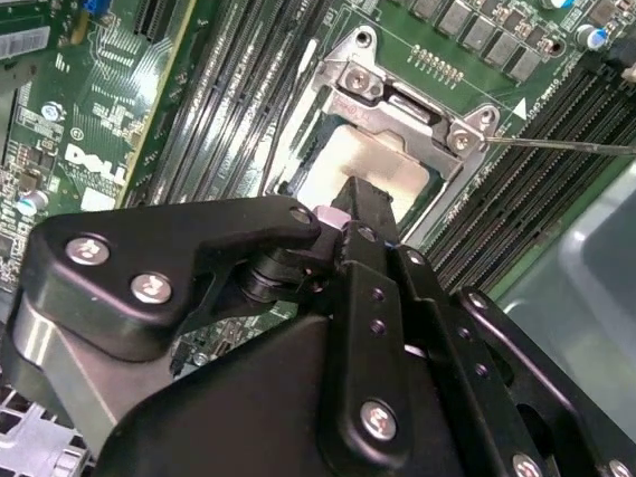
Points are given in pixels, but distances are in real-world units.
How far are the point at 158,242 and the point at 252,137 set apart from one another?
10.6 centimetres

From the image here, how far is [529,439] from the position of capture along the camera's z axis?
73 millimetres

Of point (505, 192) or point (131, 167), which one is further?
point (505, 192)

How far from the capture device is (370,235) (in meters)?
0.131

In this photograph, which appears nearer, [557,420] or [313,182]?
[557,420]

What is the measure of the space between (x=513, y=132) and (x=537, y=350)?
9.8 cm

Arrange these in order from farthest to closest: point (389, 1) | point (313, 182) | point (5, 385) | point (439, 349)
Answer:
point (5, 385), point (313, 182), point (389, 1), point (439, 349)

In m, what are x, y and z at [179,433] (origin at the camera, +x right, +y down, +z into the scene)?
(-0.017, 0.024, 0.055)

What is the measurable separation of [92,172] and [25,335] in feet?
0.451

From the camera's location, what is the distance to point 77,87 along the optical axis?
171 millimetres

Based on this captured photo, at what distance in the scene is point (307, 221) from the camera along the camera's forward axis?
11.4cm

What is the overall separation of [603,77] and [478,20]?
0.047 m

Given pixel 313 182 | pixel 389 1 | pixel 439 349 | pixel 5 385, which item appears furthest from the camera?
pixel 5 385

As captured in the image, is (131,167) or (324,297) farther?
(131,167)

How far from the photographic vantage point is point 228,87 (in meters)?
0.167

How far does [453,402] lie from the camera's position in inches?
3.14

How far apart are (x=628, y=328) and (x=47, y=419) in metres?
0.289

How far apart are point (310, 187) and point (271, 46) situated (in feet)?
0.182

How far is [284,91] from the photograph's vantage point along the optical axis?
167mm

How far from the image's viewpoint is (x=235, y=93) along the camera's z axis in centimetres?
16.8

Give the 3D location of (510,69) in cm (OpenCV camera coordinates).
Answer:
(6.9, -6.1, 15.5)

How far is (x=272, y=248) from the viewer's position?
104 millimetres

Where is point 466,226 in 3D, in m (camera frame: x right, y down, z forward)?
(0.066, -0.005, 0.193)
